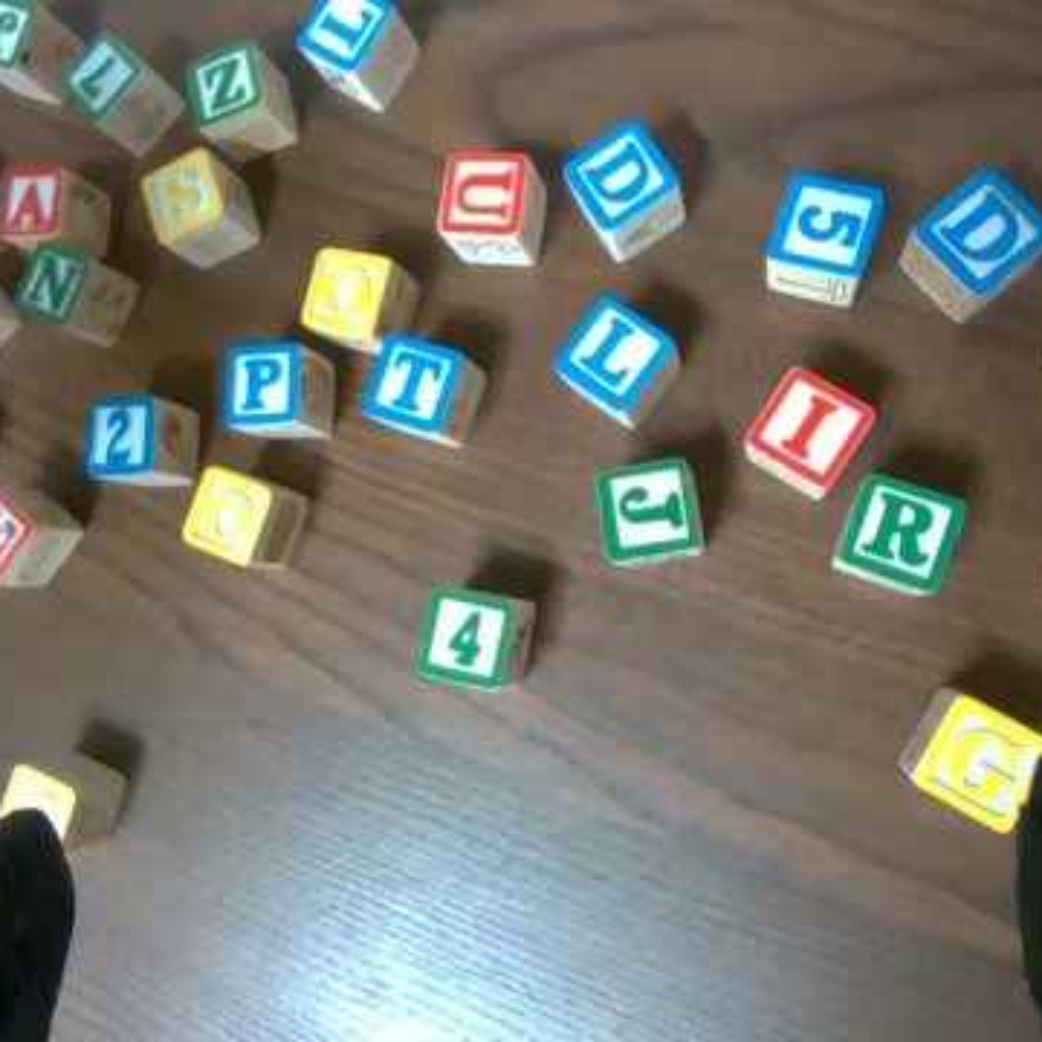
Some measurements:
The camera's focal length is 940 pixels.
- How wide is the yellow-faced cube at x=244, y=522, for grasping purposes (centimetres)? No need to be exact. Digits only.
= 4
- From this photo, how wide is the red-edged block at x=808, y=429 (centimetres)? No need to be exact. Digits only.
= 3
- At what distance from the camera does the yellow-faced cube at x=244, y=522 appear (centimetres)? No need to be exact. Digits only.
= 34
